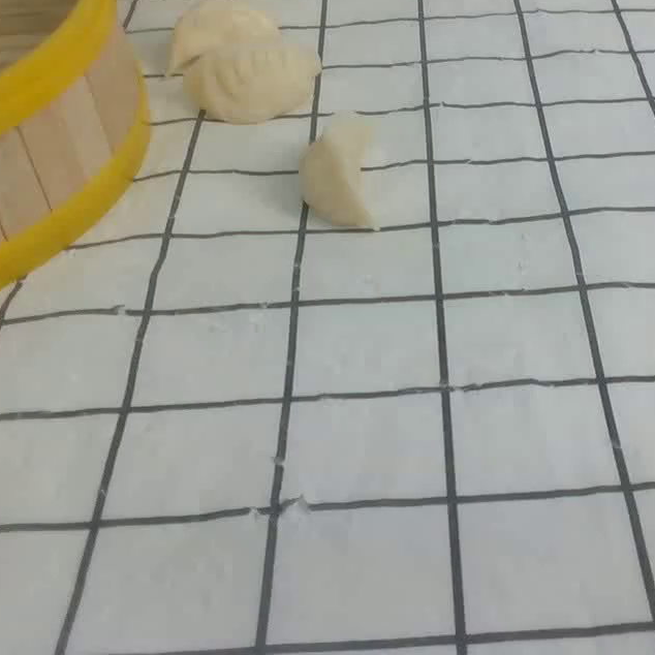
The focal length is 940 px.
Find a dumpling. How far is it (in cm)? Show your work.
Location: (249, 83)
Edges: (186, 90), (317, 73)
Apparent size = sqrt((317 - 186)^2 + (90 - 73)^2) = 132 px
Physical size: about 5.8 cm
Depth = focal length * physical size / apparent size = 940 * 5.8 / 132 = 41.3 cm
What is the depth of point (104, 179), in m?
0.347
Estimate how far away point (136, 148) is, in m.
0.367
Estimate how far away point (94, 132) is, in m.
0.336
